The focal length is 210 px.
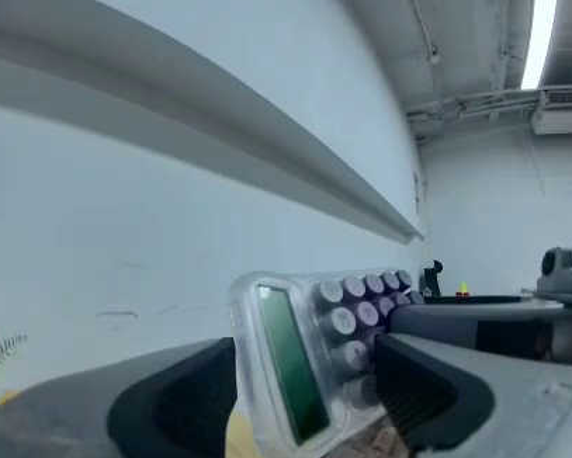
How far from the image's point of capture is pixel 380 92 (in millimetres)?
1329

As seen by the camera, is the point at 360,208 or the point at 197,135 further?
the point at 360,208

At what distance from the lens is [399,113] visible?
1.926 metres

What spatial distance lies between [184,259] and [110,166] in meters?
0.247

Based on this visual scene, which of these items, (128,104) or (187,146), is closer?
(128,104)

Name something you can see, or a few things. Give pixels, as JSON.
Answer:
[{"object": "clear case", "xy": [295, 364]}]

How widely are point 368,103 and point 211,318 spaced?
129.3cm

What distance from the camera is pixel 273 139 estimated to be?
2.034 ft

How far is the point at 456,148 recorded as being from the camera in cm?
251.5

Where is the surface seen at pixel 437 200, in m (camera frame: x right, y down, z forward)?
(2.220, -0.424, 2.660)

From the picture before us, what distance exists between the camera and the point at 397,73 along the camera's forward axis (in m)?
1.752

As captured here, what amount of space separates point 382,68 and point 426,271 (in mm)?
2388

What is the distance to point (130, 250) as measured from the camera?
1.215 ft

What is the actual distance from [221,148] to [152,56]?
0.273 m

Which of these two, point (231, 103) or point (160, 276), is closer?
point (160, 276)

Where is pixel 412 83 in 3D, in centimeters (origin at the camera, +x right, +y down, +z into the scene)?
(137.0, -161.8, 182.5)

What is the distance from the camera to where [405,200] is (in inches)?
63.48

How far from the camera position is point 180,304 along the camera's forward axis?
0.438m
